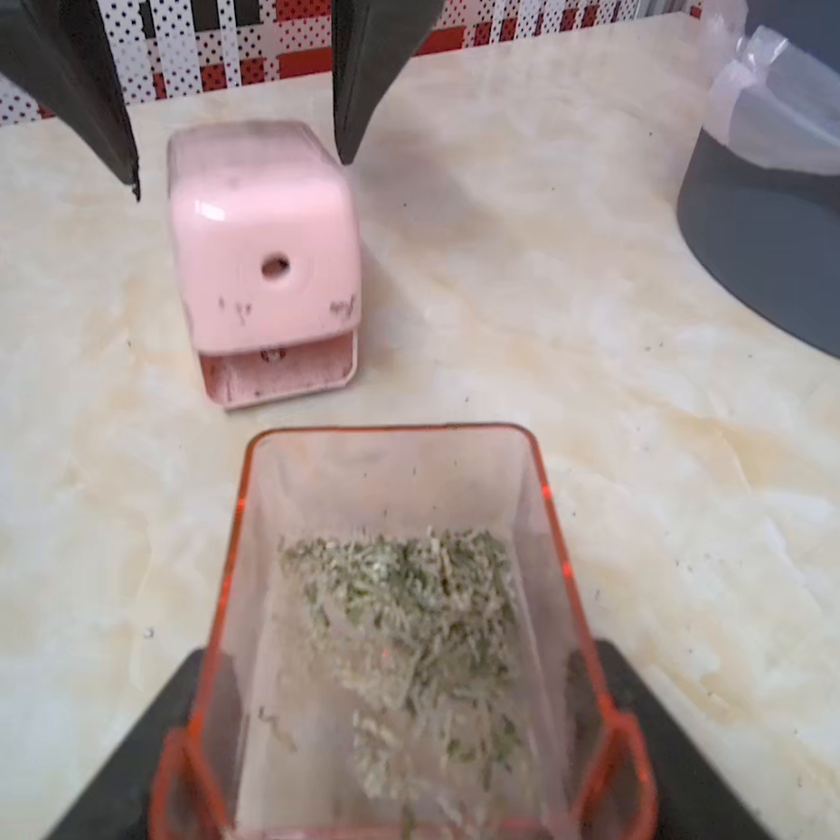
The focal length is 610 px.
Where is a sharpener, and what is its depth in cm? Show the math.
Location: (265, 220)
Edge pixels: (176, 273), (360, 247)
Size in the image = √((360 - 176)² + (273 - 247)²) = 186 px
Real size ≈ 5.3 cm
Distance from the camera = focal length · real size / size in the image = 610 · 5.3 / 186 = 17.4 cm
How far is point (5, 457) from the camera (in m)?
0.205
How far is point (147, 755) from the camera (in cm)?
7.2
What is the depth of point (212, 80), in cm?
45.9
